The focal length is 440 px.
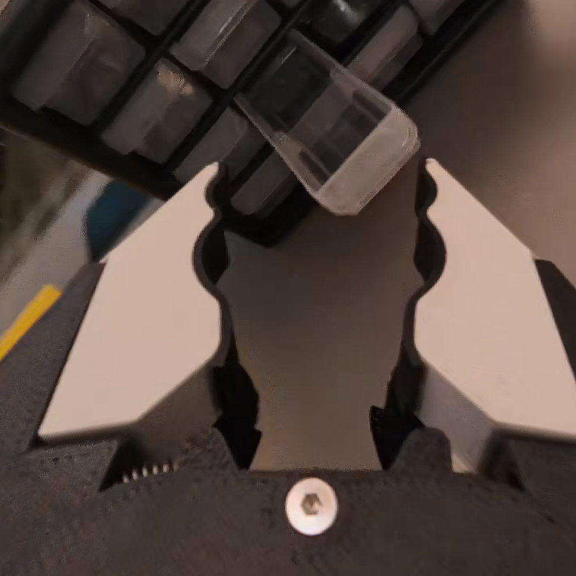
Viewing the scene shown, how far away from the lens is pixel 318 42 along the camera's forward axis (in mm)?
248

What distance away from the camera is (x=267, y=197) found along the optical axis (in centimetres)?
29.7

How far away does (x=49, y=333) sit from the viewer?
3.29 inches

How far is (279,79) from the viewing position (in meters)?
0.253

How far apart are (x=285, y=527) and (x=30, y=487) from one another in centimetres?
3.4

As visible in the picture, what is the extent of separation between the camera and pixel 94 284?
92 millimetres

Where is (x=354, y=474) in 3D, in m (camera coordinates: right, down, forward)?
(0.009, 0.021, 0.058)

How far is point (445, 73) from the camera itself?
0.905ft

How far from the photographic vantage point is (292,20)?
0.729 feet

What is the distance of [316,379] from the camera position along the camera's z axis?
292mm

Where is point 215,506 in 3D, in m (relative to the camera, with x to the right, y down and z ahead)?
(-0.008, 0.024, 0.058)

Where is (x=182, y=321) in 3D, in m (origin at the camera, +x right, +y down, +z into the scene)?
(-0.018, 0.004, 0.083)

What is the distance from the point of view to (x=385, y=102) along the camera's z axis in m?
0.181
